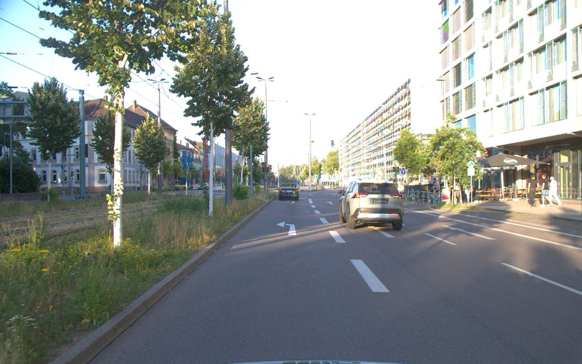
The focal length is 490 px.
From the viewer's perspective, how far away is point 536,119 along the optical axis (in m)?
36.3

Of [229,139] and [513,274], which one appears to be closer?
[513,274]

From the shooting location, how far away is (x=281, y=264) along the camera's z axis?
9309 millimetres

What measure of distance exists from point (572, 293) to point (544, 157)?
131 ft

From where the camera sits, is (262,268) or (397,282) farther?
(262,268)

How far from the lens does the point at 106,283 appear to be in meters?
5.22

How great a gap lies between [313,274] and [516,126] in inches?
1422

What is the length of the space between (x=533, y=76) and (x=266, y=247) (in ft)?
102

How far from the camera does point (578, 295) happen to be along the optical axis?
700 cm

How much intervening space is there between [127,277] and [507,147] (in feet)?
135

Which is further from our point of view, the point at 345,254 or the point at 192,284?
the point at 345,254

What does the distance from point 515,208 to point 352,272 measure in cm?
2242

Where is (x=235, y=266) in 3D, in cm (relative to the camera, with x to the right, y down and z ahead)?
(-111, 152, 896)

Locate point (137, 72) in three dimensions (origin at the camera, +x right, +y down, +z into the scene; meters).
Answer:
(-2.96, -1.89, 9.15)

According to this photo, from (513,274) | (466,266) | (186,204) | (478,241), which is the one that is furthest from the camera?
(186,204)

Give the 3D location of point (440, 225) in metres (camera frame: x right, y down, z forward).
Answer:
(5.59, 1.71, 18.90)

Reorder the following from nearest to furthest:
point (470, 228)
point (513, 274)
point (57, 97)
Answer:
point (513, 274) < point (470, 228) < point (57, 97)

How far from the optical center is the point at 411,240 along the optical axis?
13.8 metres

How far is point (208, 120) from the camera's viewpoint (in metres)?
19.2

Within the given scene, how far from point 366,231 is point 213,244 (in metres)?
6.39

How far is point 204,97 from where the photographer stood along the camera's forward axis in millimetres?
17854

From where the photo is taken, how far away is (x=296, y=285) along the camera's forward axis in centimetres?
736

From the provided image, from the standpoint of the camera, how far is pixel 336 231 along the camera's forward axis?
620 inches
